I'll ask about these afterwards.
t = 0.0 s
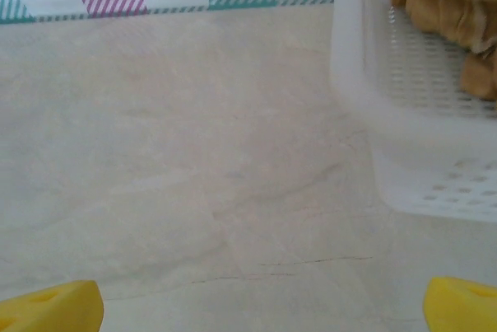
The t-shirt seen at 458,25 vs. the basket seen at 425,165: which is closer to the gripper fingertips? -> basket
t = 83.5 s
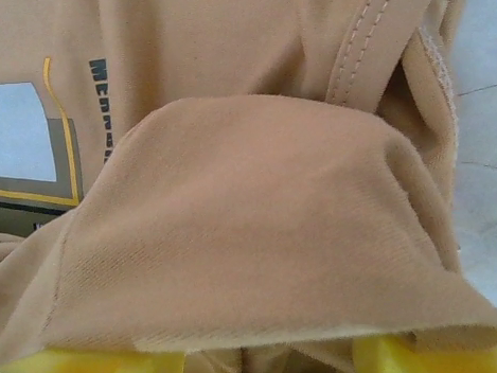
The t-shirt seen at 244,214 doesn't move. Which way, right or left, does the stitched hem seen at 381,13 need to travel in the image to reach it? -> left
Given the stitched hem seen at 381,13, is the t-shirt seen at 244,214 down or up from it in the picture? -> down
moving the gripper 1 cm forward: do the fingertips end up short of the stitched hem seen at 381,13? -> Yes.
